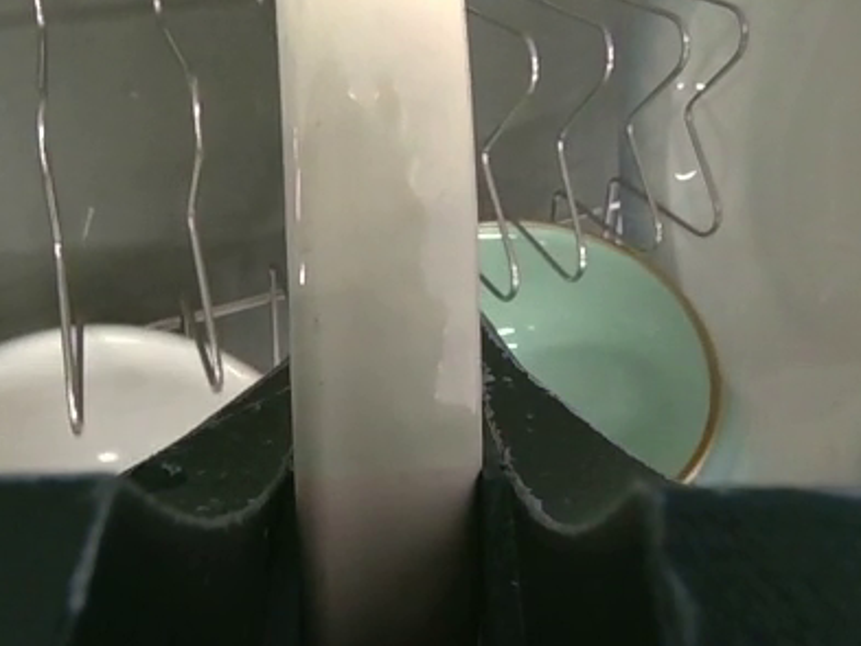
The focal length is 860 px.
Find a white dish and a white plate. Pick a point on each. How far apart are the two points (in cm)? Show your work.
White dish: pixel (150, 393), depth ≈ 24.3 cm
White plate: pixel (373, 36), depth ≈ 7.2 cm
Gap in the image plane ≈ 10.2 cm
Depth gap = 24.3 - 7.2 = 17.1 cm
Total distance = √(gap in the image plane² + depth gap²) = √(10.2² + 17.1²) = 19.9 cm
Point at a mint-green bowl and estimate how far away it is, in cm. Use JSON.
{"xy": [612, 342], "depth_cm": 30.8}
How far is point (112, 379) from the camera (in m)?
0.242
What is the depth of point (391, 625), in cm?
7.1
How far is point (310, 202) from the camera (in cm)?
7.0
